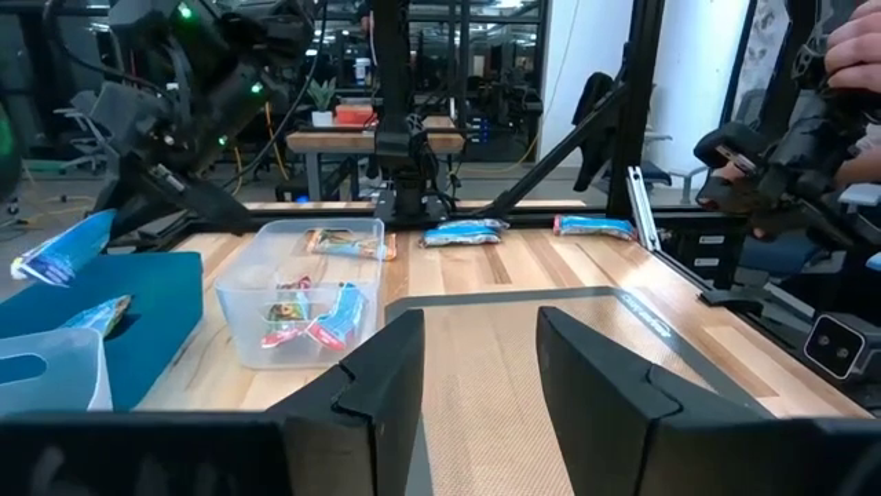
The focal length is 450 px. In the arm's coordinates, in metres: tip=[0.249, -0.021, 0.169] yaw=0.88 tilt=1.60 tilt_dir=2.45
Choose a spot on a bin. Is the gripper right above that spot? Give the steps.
Bin: pixel (58, 382)
Where the gripper would land: below the picture
Error right in the picture ≈ -0.272 m
Error up in the picture ≈ 0.160 m
Picture right, in the arm's axes = (cos(yaw), sin(yaw)) = (cos(0.88), sin(0.88)) = (0.637, 0.771)
Picture up, in the arm's axes = (-sin(yaw), cos(yaw)) = (-0.771, 0.637)
Move = error right × picture right + error up × picture up = -0.272 × (0.637, 0.771) + 0.160 × (-0.771, 0.637) = (-0.297, -0.108) m
Goal = tip + move = (0.249, -0.021) + (-0.297, -0.108) = (-0.048, -0.129) m
Distance to move = √((-0.297)² + (-0.108)²) = 0.316 m
Lined up (within 0.02 m)? 0.316 ≥ 0.02, so no
